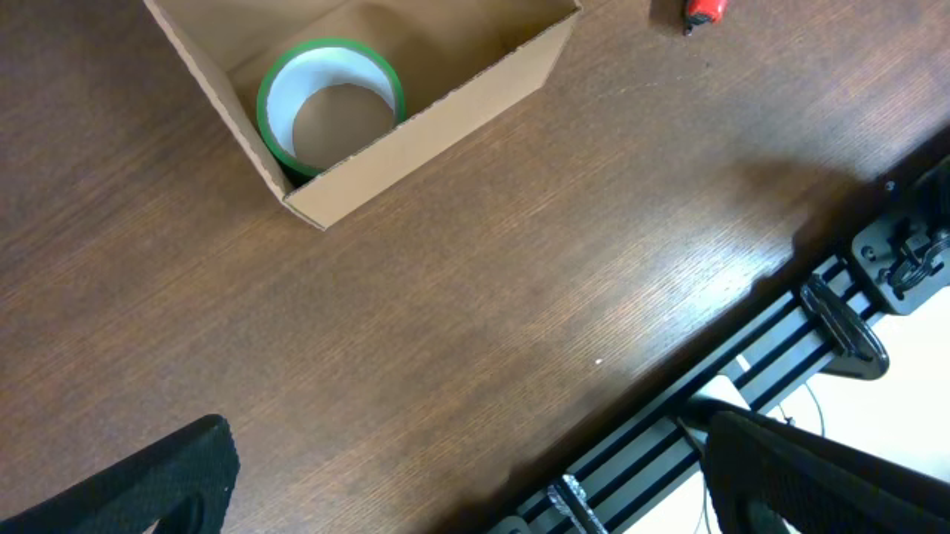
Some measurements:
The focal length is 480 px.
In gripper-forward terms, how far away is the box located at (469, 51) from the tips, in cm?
Roughly 31.9 centimeters
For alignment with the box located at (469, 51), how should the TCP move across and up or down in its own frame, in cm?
0.5 centimeters to the left and 6.0 centimeters up
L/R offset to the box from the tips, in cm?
0.5 centimeters to the left
